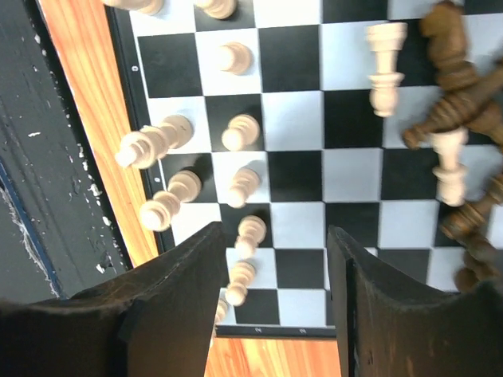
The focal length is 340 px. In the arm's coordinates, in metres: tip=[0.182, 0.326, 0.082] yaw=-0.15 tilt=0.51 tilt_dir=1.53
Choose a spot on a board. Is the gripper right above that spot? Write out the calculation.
Board: pixel (344, 177)
Spot straight below the gripper: (284, 186)
Offset right in the image: about 0.034 m
Offset up in the image: about 0.007 m
Image right, in the arm's axes = (cos(yaw), sin(yaw)) = (cos(-0.15), sin(-0.15)) = (0.989, -0.149)
Image up, in the arm's axes = (-sin(yaw), cos(yaw)) = (0.149, 0.989)
Move = offset right * image right + offset up * image up = 0.034 * (0.989, -0.149) + 0.007 * (0.149, 0.989) = (0.035, 0.002) m
New position = tip + move = (0.182, 0.326) + (0.035, 0.002) = (0.217, 0.328) m
Length of the move = sqrt(0.035^2 + 0.002^2) = 0.035 m
Lined up (within 0.02 m)? 0.035 >= 0.02, so no
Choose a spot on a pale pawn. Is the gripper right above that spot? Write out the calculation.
Pale pawn: pixel (159, 210)
Spot straight below the gripper: (284, 186)
Offset right in the image: about -0.056 m
Offset up in the image: about 0.004 m
Image right, in the arm's axes = (cos(yaw), sin(yaw)) = (cos(-0.15), sin(-0.15)) = (0.989, -0.149)
Image up, in the arm's axes = (-sin(yaw), cos(yaw)) = (0.149, 0.989)
Move = offset right * image right + offset up * image up = -0.056 * (0.989, -0.149) + 0.004 * (0.149, 0.989) = (-0.055, 0.012) m
New position = tip + move = (0.182, 0.326) + (-0.055, 0.012) = (0.127, 0.338) m
Length of the move = sqrt((-0.055)^2 + 0.012^2) = 0.056 m
Lined up (within 0.02 m)? 0.056 >= 0.02, so no
